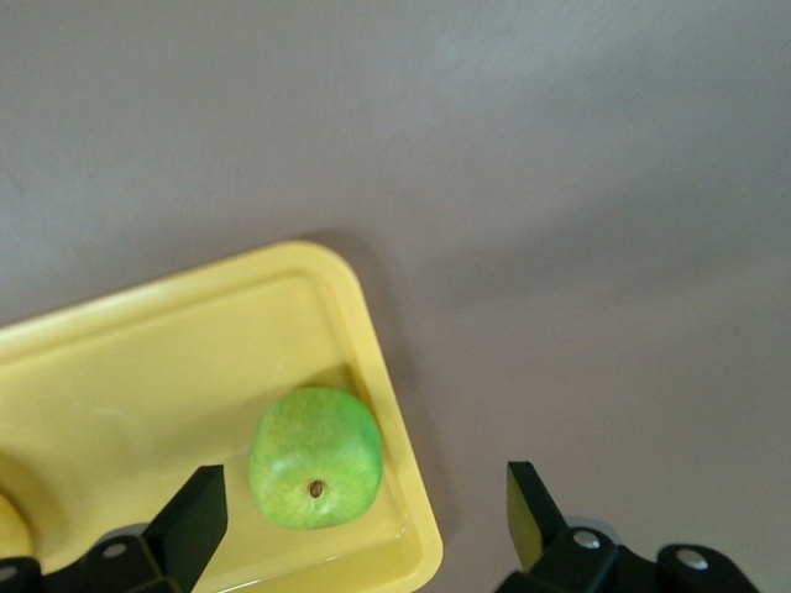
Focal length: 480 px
Q: camera to the tray distance pls
A rough figure will do. Use a full sentence.
A: Relative to the camera, the tray sits at a depth of 12 inches.
Q: I'm about to grab the apple. How wide is it? A rough figure will do. Use a full sentence.
A: A gripper closing on the apple needs an opening of about 3 inches.
Q: What's the camera depth reading for the apple? A rough figure will do. Use a full sentence.
A: The distance from the camera to the apple is 10 inches.
